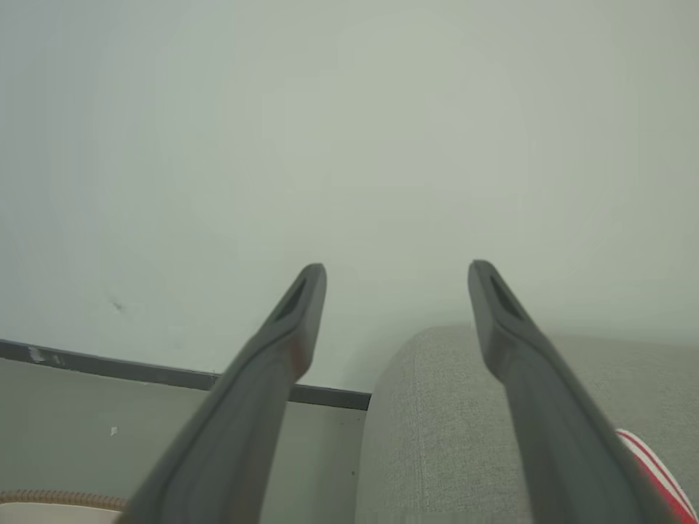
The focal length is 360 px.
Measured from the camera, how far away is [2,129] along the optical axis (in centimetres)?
50.0

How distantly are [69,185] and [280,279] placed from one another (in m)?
0.323

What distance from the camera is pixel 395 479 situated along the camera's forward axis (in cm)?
29.2

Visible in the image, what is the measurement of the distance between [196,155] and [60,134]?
18.7cm

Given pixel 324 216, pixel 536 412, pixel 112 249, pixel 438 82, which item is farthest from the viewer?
pixel 112 249

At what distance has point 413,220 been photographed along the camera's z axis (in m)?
0.488

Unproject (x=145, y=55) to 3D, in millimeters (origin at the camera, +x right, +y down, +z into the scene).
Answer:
(-238, -241, 429)

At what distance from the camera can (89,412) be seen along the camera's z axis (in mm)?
646

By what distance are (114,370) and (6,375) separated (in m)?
0.196

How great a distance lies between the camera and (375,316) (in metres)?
0.579

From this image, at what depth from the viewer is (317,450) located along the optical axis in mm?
622

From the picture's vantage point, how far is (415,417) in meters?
0.320

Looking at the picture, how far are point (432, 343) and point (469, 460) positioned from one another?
142 millimetres

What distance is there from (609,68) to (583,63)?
0.029 meters

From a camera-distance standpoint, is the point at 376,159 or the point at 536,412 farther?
the point at 376,159

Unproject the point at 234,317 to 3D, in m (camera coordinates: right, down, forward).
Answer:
(-0.187, 0.092, 0.615)

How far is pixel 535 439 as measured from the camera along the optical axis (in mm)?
63

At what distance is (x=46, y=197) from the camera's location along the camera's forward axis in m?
0.545

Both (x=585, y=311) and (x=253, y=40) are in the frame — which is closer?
(x=253, y=40)

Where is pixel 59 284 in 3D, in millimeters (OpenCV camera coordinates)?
(-481, 38, 626)

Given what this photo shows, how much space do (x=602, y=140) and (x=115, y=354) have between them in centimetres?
85.0

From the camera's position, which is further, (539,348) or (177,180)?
(177,180)

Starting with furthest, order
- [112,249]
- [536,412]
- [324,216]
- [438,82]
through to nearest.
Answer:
[112,249] > [324,216] > [438,82] > [536,412]
